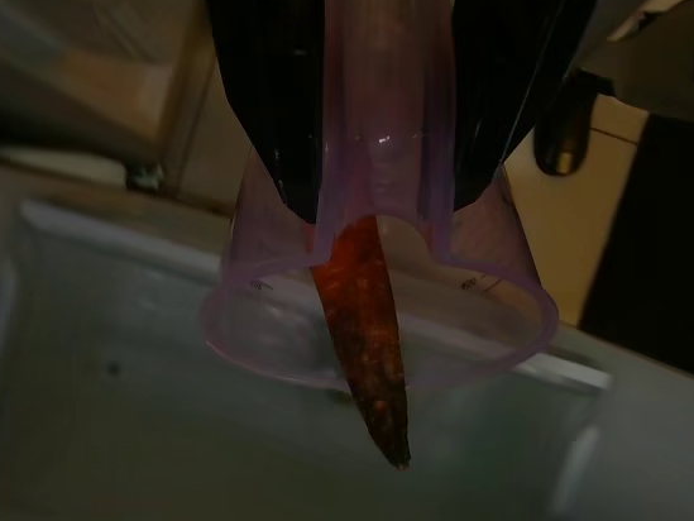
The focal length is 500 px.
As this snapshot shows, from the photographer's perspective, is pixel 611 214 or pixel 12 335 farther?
pixel 611 214

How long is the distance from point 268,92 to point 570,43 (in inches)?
1.67

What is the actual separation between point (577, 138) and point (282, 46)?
72.7 centimetres

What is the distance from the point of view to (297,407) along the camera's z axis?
1.784 ft

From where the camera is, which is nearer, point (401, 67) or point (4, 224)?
point (401, 67)

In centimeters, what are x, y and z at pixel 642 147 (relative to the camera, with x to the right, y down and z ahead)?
(41.2, -15.7, 71.2)

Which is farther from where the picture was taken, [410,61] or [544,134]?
[544,134]

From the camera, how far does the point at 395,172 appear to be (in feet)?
0.30

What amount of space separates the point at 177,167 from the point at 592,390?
53.4 centimetres

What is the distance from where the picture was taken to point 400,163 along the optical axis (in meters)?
0.09

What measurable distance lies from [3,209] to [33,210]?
0.76 inches

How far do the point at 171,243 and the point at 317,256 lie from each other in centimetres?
28.6

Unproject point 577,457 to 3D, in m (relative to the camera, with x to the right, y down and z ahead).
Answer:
(0.178, 0.153, 0.391)

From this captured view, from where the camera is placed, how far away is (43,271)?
37.8cm

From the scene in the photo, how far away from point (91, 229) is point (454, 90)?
338 millimetres

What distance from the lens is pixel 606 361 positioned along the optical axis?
395mm

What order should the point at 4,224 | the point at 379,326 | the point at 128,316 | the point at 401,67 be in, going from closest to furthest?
the point at 401,67 < the point at 379,326 < the point at 4,224 < the point at 128,316

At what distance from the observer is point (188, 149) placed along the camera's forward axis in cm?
65.4

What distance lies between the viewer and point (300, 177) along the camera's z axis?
0.278ft

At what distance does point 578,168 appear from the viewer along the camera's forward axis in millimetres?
714

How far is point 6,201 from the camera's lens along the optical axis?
0.33m

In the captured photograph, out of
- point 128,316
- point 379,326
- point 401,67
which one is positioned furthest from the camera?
point 128,316

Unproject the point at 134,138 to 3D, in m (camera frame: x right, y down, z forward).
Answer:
(-0.231, -0.132, 0.543)
